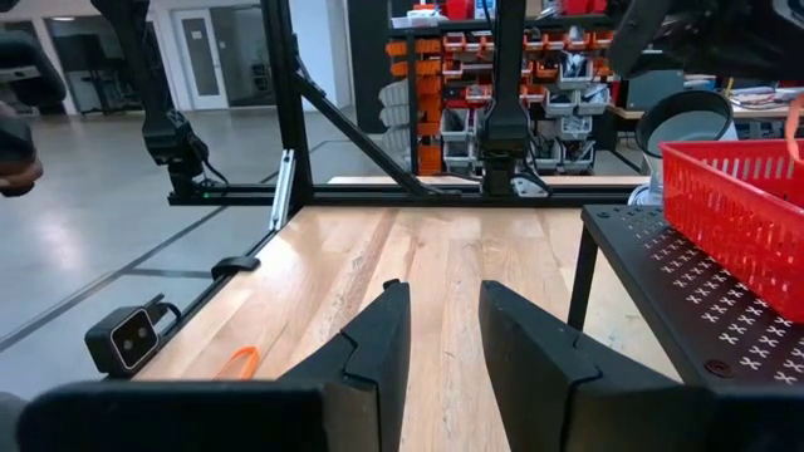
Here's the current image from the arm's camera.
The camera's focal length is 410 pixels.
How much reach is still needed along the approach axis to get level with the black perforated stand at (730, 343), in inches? 2.2 inches
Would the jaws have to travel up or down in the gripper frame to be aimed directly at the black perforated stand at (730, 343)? down
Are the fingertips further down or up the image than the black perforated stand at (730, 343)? up
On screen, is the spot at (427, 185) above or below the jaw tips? above
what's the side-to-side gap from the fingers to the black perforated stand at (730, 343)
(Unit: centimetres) right: 13.7 centimetres
